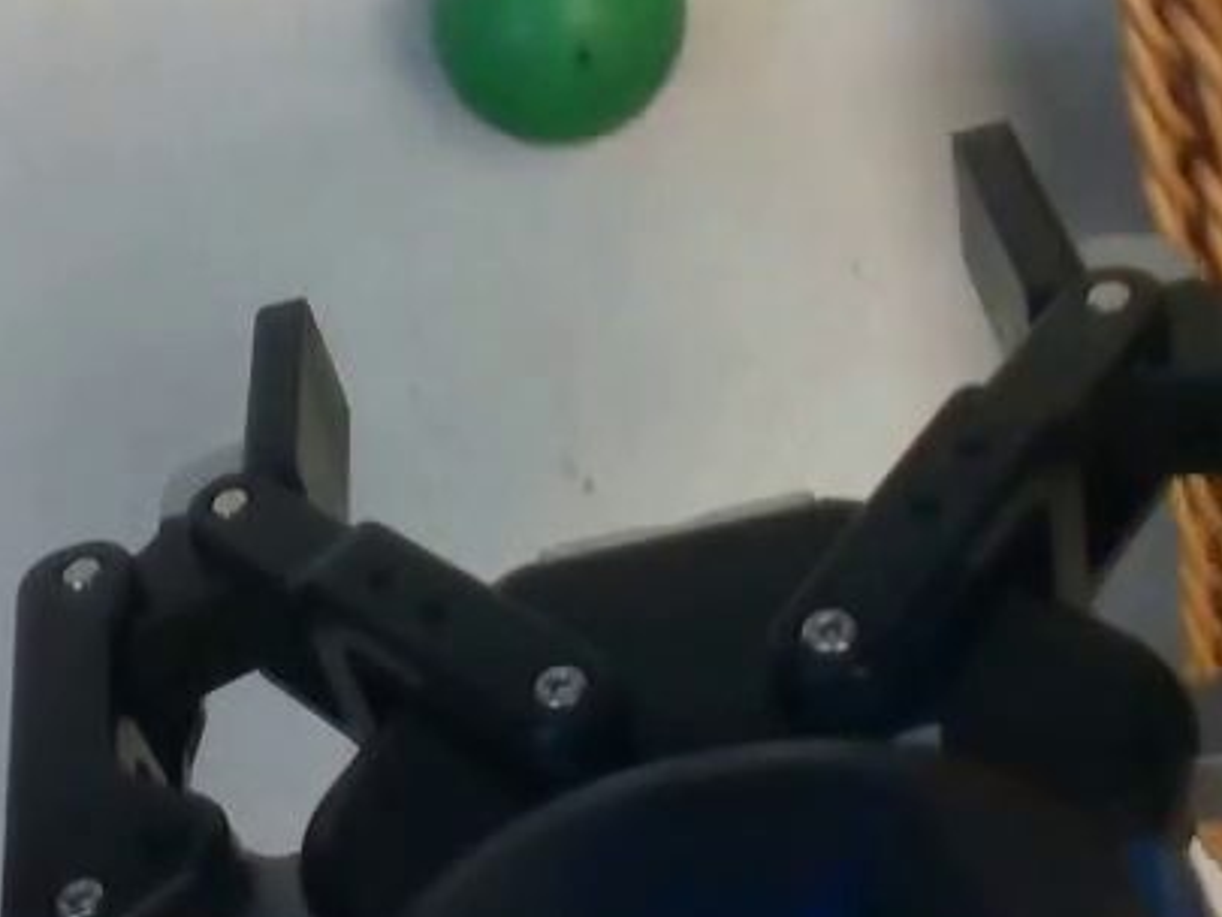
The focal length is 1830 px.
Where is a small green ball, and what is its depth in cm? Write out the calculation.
Location: (562, 4)
Opposite edges: (429, 6), (686, 6)
Size in pixels = 686 - 429 = 257 px
True size ~ 4.3 cm
Distance = focal length * true size / size in pixels = 1830 * 4.3 / 257 = 30.6 cm
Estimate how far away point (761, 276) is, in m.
0.36
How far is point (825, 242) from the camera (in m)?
0.36
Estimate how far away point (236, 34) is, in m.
0.33
